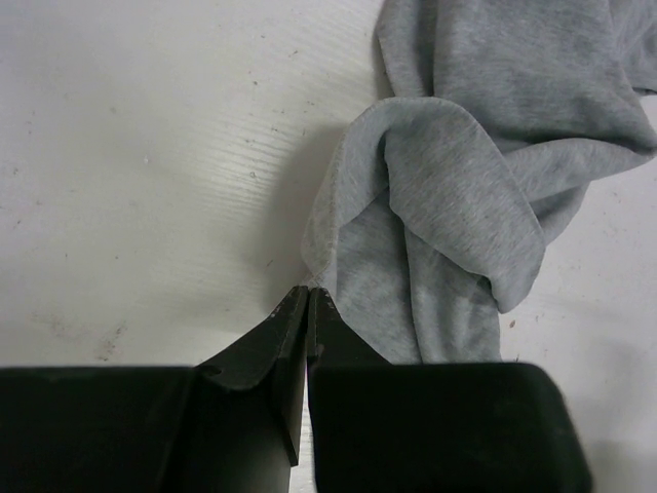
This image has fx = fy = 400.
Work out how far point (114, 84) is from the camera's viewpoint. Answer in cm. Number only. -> 17.5
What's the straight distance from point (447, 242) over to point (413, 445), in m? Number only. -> 0.180
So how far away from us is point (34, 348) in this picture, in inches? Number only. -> 6.6
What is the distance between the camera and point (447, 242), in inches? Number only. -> 7.8
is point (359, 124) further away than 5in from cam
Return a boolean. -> True
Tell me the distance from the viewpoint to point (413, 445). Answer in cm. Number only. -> 2.9
